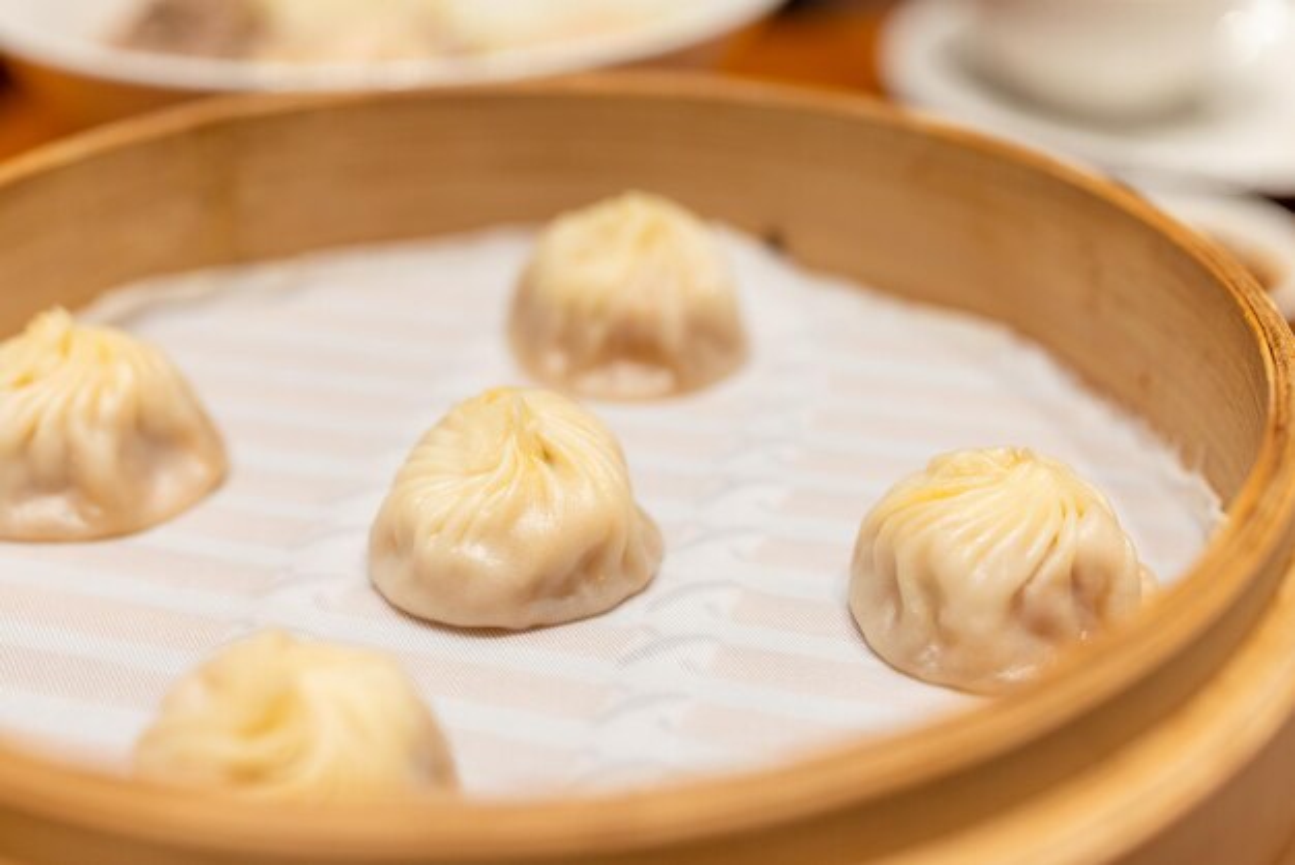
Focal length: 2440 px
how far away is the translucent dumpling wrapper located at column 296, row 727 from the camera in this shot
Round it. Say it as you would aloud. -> fourteen inches
